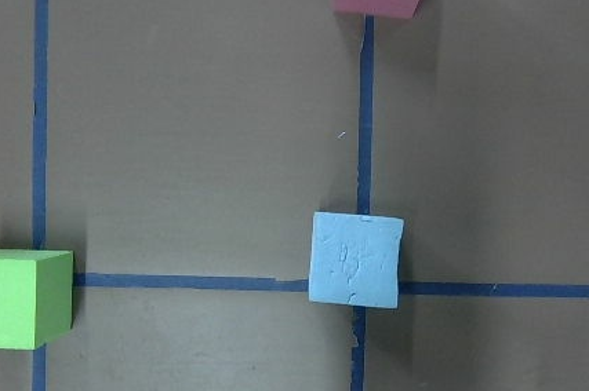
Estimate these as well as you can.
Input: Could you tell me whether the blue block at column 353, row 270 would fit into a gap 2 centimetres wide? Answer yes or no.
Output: no
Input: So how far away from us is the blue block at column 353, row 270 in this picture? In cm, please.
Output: I'd estimate 41.9 centimetres.
